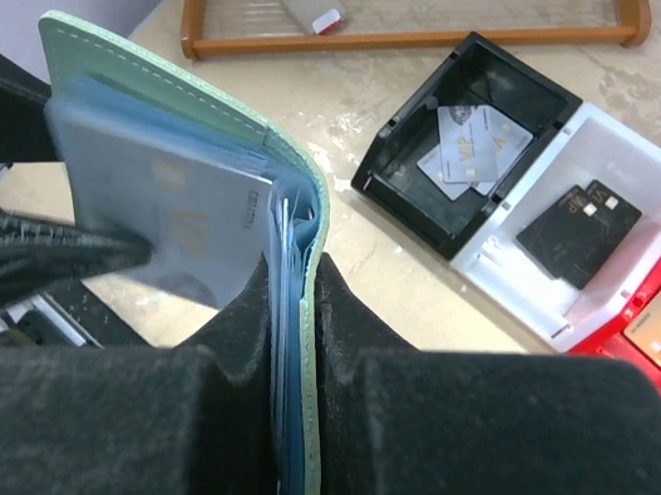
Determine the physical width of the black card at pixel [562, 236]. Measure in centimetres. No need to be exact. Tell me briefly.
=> 6 cm, roughly.
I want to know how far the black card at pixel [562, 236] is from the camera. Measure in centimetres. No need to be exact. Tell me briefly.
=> Close to 47 cm.
